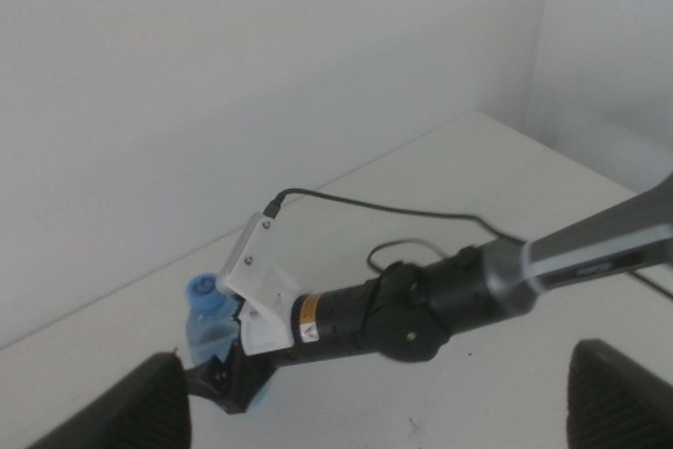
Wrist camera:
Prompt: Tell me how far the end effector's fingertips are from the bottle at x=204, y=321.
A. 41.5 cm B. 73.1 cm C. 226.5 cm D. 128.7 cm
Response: A. 41.5 cm

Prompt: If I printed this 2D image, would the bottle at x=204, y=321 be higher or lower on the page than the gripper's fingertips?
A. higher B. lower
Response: A. higher

